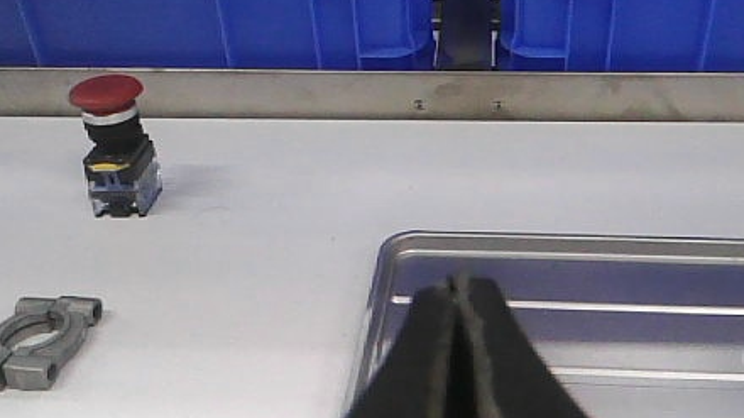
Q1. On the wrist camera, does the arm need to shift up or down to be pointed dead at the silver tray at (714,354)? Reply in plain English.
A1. Going by the hand-eye camera, the hand must shift toward the silver tray at (714,354) down.

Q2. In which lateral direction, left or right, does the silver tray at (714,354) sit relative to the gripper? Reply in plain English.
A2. Relative to my fingers, the silver tray at (714,354) is on my right.

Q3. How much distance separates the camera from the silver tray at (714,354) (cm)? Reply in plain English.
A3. By my estimate, the silver tray at (714,354) is 37.3 cm from the camera.

